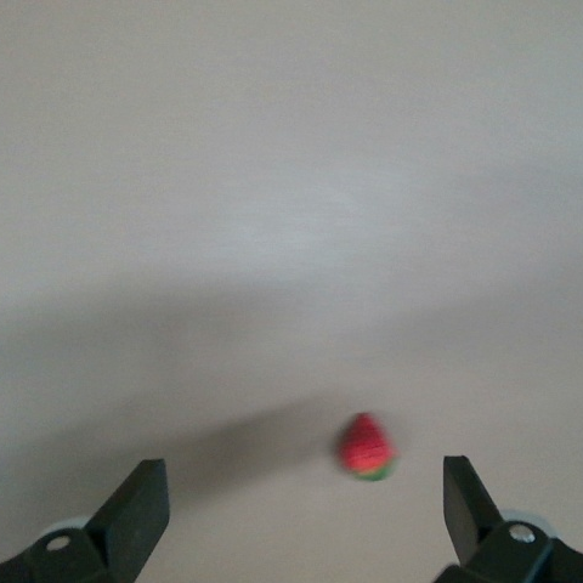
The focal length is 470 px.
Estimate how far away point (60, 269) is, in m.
0.248
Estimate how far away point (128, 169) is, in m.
0.251
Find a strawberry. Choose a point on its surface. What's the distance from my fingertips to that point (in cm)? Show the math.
Where the fingertips would meet: pixel (306, 464), depth: about 16.4 cm
Strawberry: pixel (367, 454), depth: about 27.4 cm
Forward = object depth - fingertip depth = 27.4 - 16.4 = 11.0 cm
Right of the fingertips: about 2.9 cm
Down from the fingertips: about 3.5 cm
Distance = sqrt(forward^2 + right^2 + down^2) = sqrt(11.0^2 + 2.9^2 + 3.5^2) = 11.9 cm
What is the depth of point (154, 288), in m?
0.258
